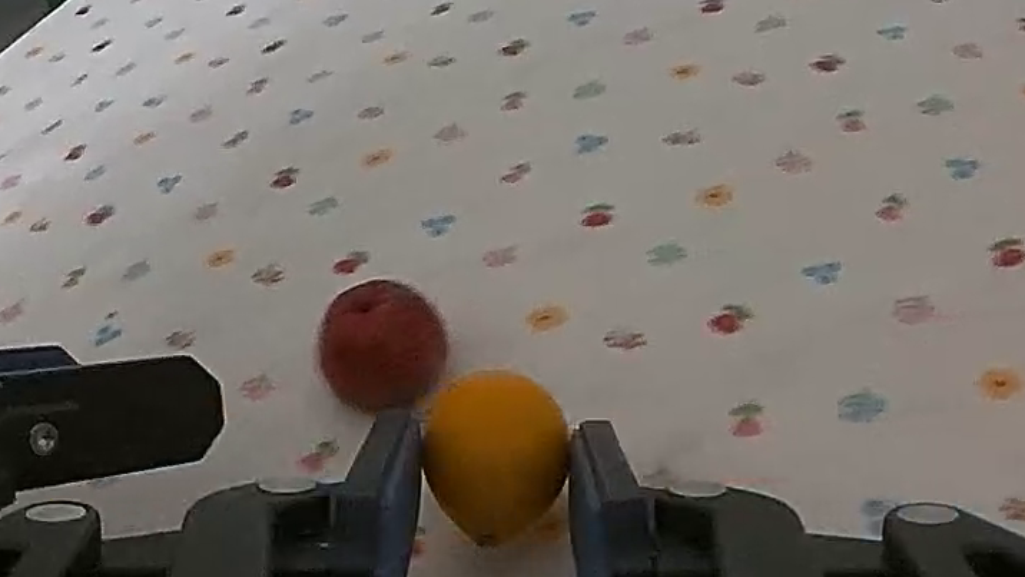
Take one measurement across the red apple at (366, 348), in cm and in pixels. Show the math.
Actual span ≈ 2.5 cm
Endpoints: (318, 359), (443, 331)
Span in pixels = √((443 - 318)² + (359 - 331)²) = 128 px
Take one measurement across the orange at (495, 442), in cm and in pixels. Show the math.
Actual span ≈ 2.3 cm
Endpoints: (495, 371), (495, 543)
Span in pixels = 543 - 371 = 172 px
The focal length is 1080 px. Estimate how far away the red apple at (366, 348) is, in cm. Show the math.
Depth = focal length × actual span / span in pixels = 1080 × 2.5 / 128 = 21.1 cm
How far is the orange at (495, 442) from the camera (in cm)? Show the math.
Depth = focal length × actual span / span in pixels = 1080 × 2.3 / 172 = 14.4 cm
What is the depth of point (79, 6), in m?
0.434
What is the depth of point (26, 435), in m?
0.125
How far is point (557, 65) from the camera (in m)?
0.291
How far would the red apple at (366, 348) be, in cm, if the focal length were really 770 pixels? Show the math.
Depth = focal length × actual span / span in pixels = 770 × 2.5 / 128 = 15.0 cm
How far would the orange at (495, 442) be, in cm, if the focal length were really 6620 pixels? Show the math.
Depth = focal length × actual span / span in pixels = 6620 × 2.3 / 172 = 88.5 cm
